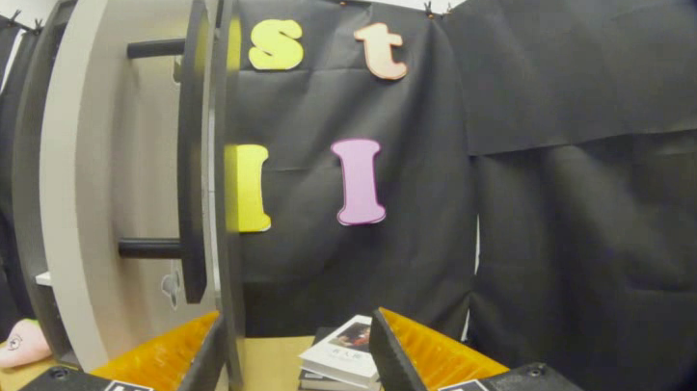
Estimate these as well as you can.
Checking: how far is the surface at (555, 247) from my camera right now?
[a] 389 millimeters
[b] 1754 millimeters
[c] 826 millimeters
c
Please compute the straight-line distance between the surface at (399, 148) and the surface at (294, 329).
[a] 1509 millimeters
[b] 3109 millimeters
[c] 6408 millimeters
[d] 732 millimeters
d
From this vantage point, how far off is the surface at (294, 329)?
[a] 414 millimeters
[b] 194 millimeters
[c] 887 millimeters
c
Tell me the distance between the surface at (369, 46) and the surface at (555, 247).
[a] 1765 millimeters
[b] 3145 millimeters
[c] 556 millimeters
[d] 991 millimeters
d
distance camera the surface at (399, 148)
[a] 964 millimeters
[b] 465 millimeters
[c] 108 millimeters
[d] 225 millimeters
a
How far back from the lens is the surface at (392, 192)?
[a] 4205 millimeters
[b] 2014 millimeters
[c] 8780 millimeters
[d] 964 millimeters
d
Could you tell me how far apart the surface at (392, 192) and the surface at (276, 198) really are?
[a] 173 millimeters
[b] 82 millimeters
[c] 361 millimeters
c
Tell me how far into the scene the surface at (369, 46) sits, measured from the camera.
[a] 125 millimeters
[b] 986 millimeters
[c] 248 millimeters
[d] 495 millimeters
b
